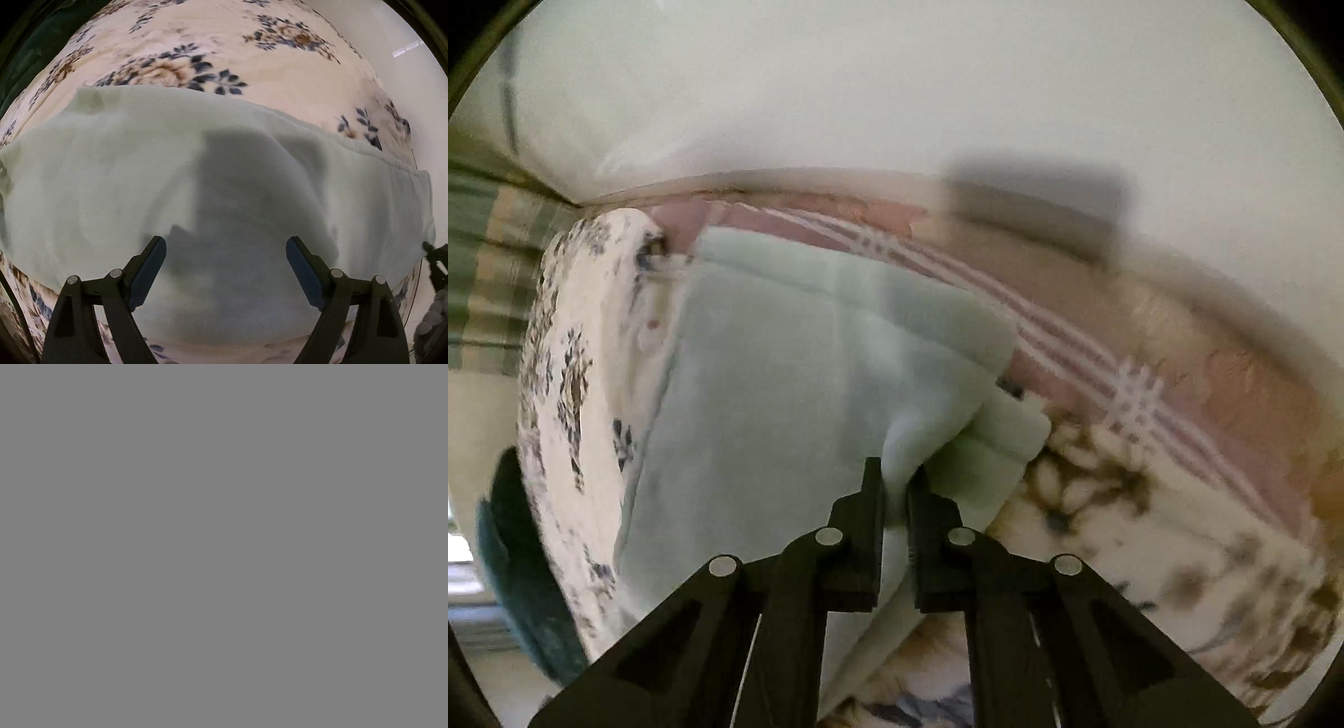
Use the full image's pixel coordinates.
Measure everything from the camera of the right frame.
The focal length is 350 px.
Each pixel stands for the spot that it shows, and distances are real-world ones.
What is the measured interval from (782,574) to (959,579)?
0.130ft

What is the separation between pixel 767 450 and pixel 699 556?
0.08m

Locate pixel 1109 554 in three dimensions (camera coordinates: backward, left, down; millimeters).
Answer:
(-135, -112, 89)

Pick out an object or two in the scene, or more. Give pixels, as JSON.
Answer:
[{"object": "pink striped cloth", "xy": [1092, 347]}]

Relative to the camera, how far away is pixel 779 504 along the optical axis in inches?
6.11

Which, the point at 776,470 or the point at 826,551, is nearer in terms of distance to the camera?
the point at 826,551

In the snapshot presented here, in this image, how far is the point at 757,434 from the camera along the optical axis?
0.17 m

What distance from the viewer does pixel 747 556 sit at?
0.494 feet

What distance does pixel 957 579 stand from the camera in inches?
2.69

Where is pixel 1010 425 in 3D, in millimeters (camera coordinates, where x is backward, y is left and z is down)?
(-142, -51, 19)

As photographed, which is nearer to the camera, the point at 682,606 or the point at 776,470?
the point at 682,606

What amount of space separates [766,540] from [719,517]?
3.3cm

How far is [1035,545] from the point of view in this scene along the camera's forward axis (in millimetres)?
151

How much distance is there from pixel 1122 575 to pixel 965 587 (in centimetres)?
13.3

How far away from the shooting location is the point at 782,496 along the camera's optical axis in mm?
156

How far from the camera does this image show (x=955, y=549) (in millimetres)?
75

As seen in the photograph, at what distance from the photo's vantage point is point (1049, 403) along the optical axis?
16.6 cm
